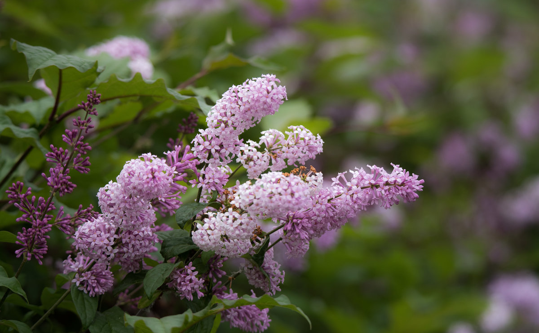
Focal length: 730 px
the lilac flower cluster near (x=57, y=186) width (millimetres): 50
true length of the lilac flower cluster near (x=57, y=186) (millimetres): 102
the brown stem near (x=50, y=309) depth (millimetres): 413
